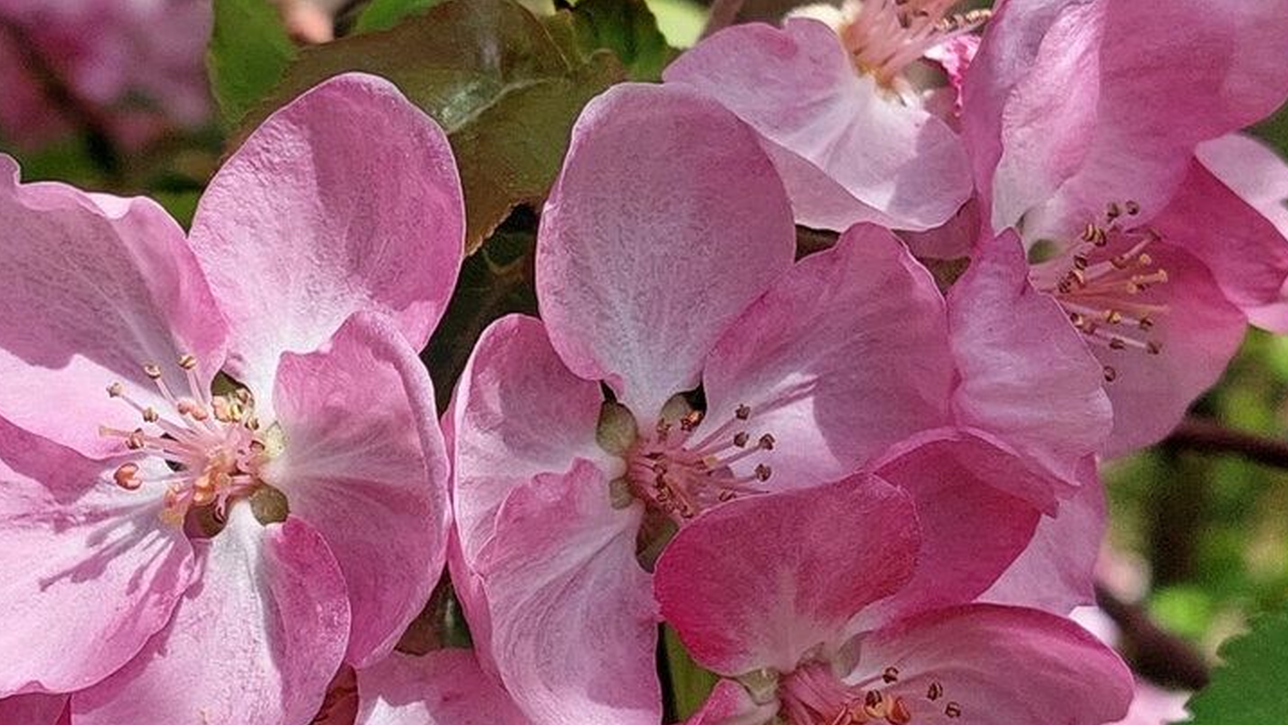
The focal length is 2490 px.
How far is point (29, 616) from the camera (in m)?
0.166
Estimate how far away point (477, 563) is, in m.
0.156
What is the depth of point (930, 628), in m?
0.166
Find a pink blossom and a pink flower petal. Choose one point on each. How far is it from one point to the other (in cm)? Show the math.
Pink blossom: at (171, 452), depth ≈ 17.2 cm
Pink flower petal: at (366, 472), depth ≈ 16.2 cm
Offset in the image plane ≈ 1.4 cm
Depth offset = 17.2 - 16.2 = 1.0 cm
Total distance = √(offset in the image plane² + depth offset²) = √(1.4² + 1.0²) = 1.7 cm
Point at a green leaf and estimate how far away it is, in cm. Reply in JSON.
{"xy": [475, 92], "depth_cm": 17.0}
